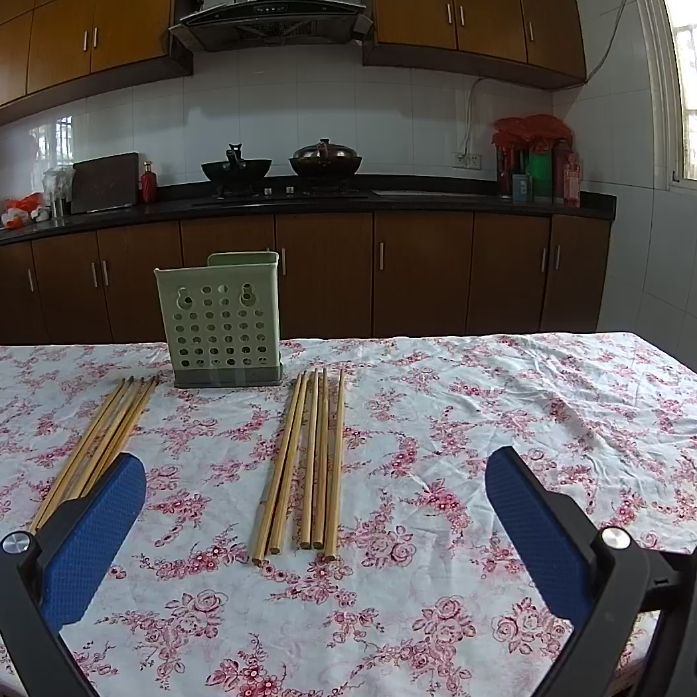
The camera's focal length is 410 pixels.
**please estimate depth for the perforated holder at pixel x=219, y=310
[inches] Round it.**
roughly 17 in

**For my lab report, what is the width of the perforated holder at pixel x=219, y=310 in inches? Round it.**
roughly 5 in

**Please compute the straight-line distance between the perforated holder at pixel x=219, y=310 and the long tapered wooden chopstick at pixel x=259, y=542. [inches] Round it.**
roughly 10 in

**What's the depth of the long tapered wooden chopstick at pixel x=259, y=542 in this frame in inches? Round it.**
roughly 10 in

